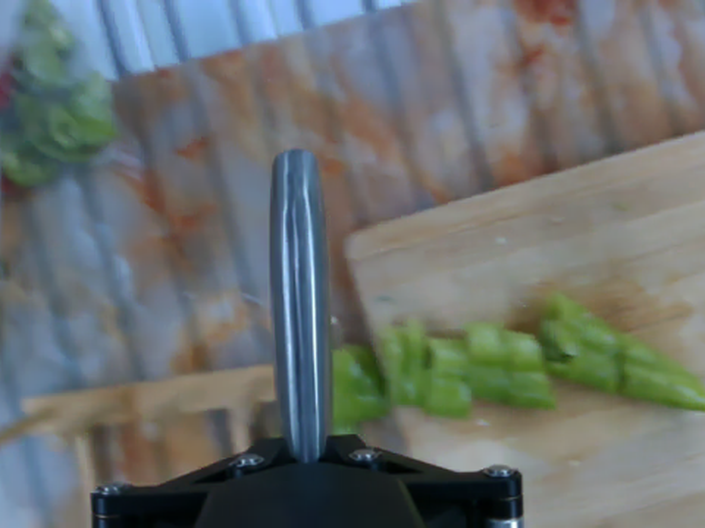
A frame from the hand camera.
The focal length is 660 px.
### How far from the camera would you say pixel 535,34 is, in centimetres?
42.0

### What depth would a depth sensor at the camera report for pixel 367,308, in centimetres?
39.6

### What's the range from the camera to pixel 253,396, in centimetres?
39.4

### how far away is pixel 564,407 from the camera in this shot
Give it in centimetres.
39.8

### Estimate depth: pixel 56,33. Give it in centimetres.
40.3

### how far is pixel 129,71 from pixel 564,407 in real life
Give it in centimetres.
33.7

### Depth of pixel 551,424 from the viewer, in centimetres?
39.7

